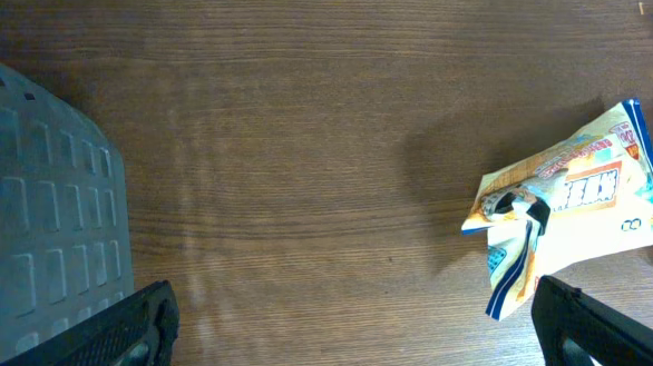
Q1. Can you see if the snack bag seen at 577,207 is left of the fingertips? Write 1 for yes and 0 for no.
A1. 0

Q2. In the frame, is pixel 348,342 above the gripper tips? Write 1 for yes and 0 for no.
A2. 0

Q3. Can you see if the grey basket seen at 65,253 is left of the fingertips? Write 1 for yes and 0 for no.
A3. 1

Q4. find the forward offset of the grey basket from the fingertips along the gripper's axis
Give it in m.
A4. 0.099 m

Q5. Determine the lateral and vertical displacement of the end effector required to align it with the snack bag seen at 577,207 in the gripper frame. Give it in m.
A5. 0.183 m right, 0.087 m down

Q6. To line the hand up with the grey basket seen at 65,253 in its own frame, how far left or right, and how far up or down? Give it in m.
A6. 0.174 m left, 0.066 m down

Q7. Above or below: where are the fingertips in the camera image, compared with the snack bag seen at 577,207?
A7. below

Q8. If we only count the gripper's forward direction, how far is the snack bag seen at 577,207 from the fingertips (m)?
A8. 0.185 m

